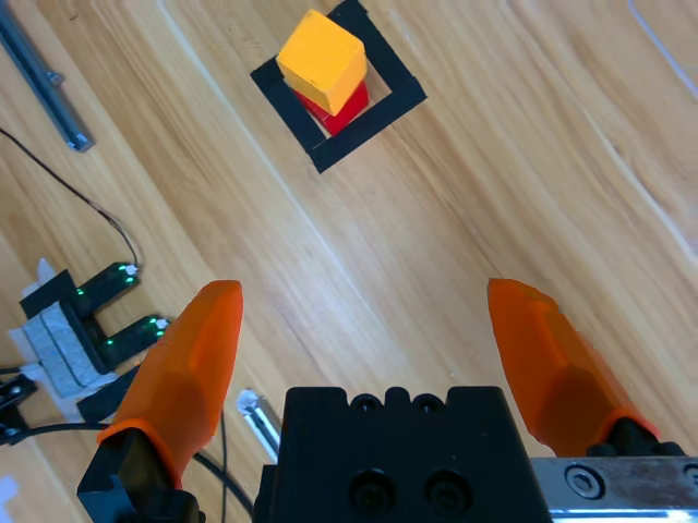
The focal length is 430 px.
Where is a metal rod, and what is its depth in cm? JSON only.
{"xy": [41, 83], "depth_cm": 35.3}
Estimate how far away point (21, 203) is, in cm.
37.3
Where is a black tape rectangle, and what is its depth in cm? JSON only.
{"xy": [381, 112], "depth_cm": 33.4}
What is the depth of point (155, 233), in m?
0.358
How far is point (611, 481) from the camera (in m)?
0.074
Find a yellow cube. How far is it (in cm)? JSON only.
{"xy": [320, 61], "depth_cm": 25.8}
